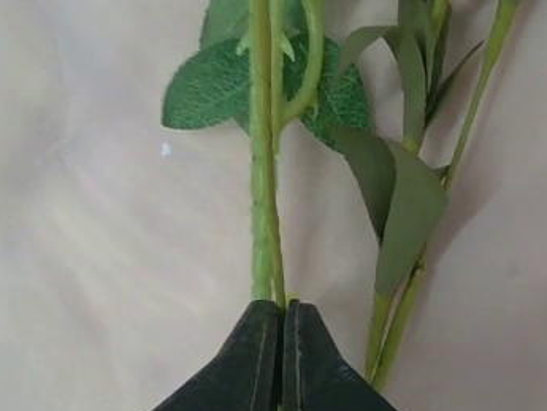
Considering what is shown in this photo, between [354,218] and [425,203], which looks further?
[354,218]

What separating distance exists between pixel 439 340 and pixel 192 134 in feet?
0.27

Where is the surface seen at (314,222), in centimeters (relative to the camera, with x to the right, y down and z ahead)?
(1.0, 0.5, 17.1)

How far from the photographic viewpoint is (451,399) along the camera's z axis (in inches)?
6.21

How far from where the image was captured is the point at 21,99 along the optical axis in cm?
20.3

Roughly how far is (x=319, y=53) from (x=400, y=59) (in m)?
0.02

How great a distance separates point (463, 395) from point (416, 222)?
0.143ft

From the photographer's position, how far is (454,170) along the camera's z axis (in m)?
0.16

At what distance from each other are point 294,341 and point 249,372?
0.02 metres

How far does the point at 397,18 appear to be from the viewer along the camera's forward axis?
168 mm

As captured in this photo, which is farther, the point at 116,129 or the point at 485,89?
the point at 116,129

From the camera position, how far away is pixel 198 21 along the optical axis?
18.5cm

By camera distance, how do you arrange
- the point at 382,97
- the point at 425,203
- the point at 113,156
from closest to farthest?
the point at 425,203, the point at 382,97, the point at 113,156

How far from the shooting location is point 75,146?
19.6 cm

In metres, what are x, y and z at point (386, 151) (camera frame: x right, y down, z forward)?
(0.026, -0.012, 0.156)

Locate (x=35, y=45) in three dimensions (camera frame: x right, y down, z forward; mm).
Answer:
(-70, -47, 202)

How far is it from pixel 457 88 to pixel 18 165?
0.13 m

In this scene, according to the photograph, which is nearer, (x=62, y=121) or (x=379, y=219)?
(x=379, y=219)

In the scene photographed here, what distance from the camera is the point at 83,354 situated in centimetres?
19.1

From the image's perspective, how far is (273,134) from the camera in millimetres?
161

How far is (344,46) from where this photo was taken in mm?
164

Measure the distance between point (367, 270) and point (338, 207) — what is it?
0.057 feet

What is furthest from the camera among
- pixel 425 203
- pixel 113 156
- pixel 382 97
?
pixel 113 156
